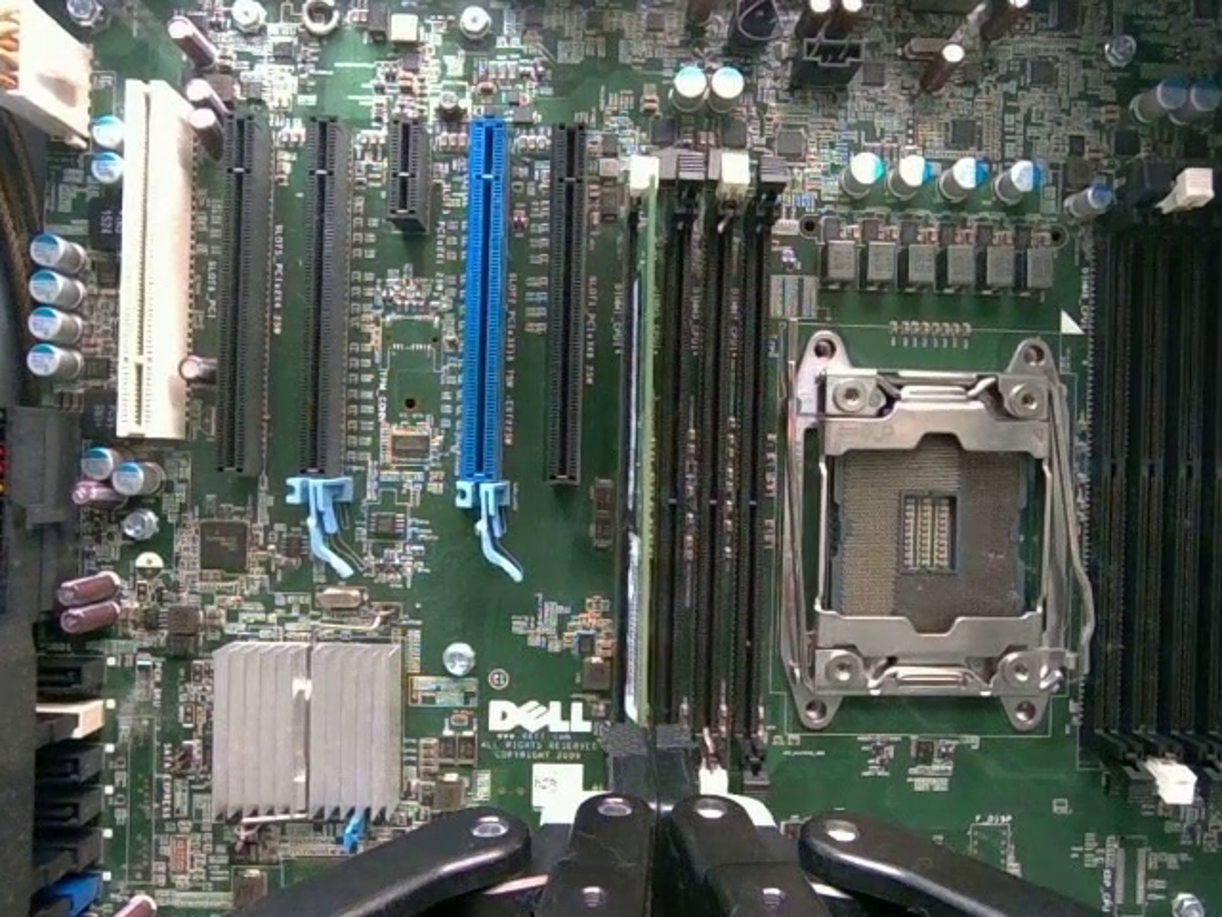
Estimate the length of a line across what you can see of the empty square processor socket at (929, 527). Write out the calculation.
True size ≈ 8.3 cm
Endpoints: (928, 693), (930, 372)
Size in the image = √((930 - 928)² + (693 - 372)²) = 321 px
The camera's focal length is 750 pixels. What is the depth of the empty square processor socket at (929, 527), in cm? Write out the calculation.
Distance = focal length · true size / size in the image = 750 · 8.3 / 321 = 19.4 cm
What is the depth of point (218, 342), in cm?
18.4
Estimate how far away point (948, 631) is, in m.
0.196
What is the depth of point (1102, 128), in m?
0.200
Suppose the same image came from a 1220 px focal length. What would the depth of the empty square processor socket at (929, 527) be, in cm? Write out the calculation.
Distance = focal length · true size / size in the image = 1220 · 8.3 / 321 = 31.5 cm
